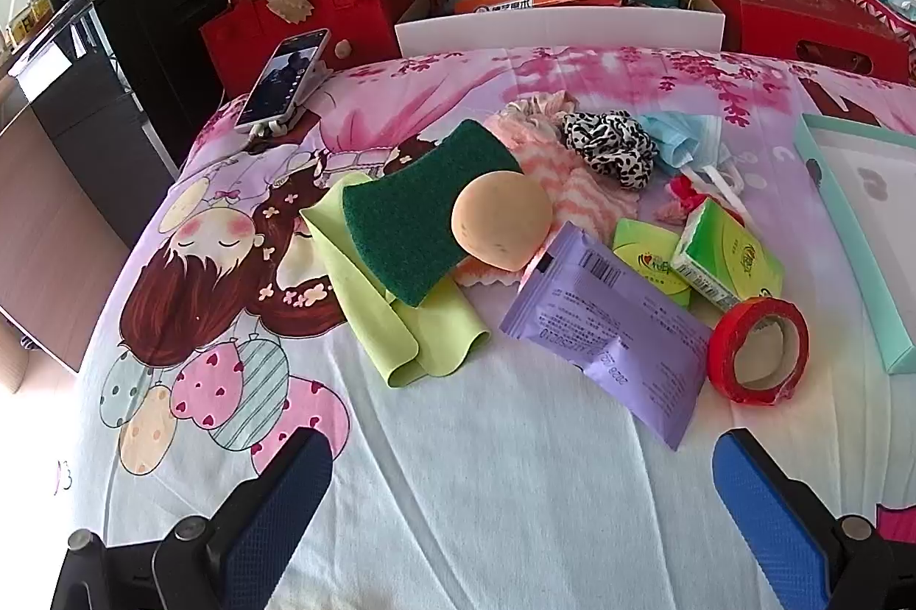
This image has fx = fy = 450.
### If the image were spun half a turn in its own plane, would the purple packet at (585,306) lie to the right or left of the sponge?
left

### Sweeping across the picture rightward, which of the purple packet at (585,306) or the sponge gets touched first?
the sponge

